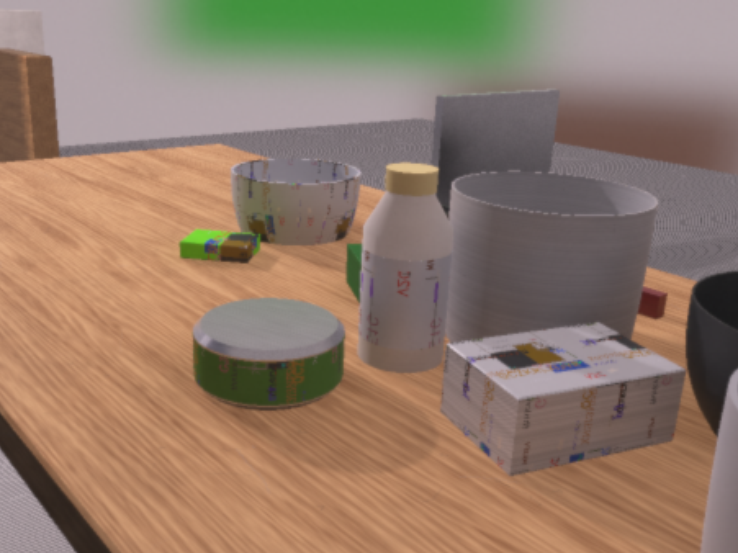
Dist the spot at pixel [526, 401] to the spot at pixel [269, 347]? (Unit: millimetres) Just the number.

133

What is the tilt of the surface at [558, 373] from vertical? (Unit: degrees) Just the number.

90

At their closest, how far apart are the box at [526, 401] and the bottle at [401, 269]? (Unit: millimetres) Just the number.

48

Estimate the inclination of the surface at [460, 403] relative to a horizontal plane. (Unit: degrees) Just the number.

90

